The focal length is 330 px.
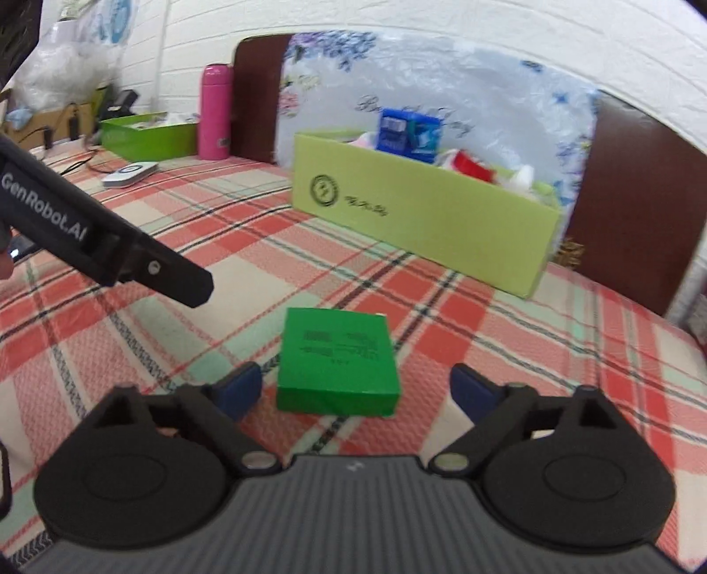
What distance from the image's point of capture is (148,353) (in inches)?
6.40

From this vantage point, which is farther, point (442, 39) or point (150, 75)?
point (150, 75)

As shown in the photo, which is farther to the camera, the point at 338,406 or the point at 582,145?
the point at 582,145

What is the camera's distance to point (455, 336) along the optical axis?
0.732ft

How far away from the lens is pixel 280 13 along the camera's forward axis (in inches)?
17.69

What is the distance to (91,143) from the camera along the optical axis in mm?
617

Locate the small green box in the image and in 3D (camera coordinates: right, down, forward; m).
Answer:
[337, 360], at (-0.007, 0.034, 0.147)

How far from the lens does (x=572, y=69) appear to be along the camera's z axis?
0.284 m

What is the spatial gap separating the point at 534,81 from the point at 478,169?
170 millimetres

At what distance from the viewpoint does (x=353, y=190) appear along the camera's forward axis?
0.320 metres

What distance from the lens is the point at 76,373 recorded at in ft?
0.440

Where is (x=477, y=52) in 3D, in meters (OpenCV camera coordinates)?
(0.160, -0.304, 0.326)

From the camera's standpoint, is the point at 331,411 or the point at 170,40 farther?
the point at 170,40

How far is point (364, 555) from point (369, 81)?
19.95 inches

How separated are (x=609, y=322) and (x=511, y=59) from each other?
33.5 centimetres

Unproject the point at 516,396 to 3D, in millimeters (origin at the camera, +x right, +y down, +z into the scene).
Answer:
(47, 32, 82)

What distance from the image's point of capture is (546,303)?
0.907ft

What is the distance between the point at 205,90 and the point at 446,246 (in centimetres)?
52.8
